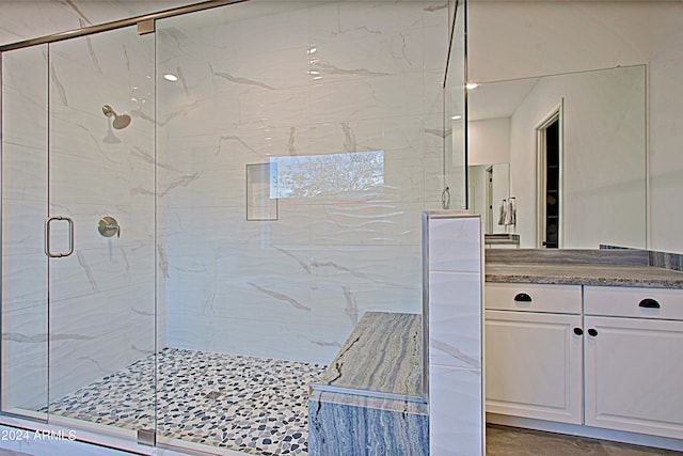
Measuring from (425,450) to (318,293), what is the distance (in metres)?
1.74

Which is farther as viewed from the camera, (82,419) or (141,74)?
(141,74)

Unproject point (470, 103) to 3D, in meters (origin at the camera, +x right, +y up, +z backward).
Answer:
(0.79, 0.77, -2.28)

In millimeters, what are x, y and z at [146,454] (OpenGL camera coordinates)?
(-844, -981, -1606)

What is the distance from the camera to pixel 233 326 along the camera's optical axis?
2.95m

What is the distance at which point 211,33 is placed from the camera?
297 cm

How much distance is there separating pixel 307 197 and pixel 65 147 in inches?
61.1

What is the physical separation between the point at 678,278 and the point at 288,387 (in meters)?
2.11

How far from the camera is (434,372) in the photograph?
3.50 ft

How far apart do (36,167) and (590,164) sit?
318cm

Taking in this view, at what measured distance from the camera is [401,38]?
2.59 meters

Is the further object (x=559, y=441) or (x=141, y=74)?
(x=141, y=74)

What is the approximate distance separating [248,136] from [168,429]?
79.7 inches

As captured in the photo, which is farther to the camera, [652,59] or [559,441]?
[652,59]

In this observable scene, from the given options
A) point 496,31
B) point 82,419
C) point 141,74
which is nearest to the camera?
point 82,419

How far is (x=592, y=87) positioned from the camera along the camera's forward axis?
2137mm

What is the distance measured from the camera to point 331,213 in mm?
2748

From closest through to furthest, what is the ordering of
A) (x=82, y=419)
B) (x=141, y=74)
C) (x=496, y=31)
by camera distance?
(x=82, y=419)
(x=496, y=31)
(x=141, y=74)

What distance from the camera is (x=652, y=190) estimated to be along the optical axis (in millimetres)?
2020

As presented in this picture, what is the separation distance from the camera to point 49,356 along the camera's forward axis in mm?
2168

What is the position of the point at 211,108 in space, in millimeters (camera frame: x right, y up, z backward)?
(-1041, 959, -2975)

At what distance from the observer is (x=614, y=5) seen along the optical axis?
82.9 inches

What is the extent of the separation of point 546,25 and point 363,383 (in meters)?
2.29
